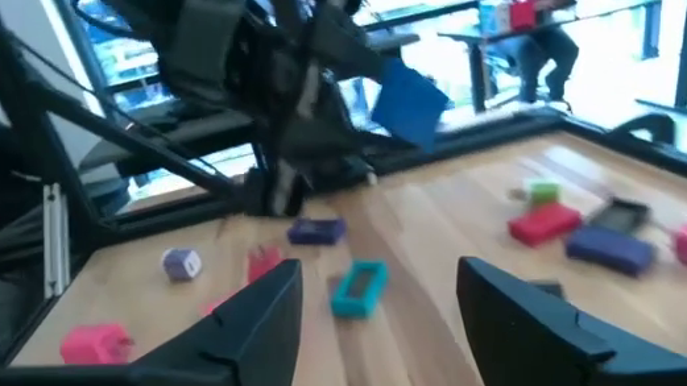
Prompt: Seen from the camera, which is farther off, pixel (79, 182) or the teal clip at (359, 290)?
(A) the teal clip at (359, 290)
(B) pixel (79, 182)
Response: (B) pixel (79, 182)

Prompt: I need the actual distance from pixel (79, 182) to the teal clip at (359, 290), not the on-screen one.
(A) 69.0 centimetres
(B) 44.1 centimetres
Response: (B) 44.1 centimetres

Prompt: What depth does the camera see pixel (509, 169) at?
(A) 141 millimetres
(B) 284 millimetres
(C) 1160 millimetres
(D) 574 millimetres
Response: (D) 574 millimetres

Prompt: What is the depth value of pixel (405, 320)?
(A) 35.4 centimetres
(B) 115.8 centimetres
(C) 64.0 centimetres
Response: (A) 35.4 centimetres

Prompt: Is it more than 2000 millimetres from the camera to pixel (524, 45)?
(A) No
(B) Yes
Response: (B) Yes

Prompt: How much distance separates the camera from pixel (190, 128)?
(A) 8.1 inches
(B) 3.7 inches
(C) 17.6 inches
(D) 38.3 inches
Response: (D) 38.3 inches

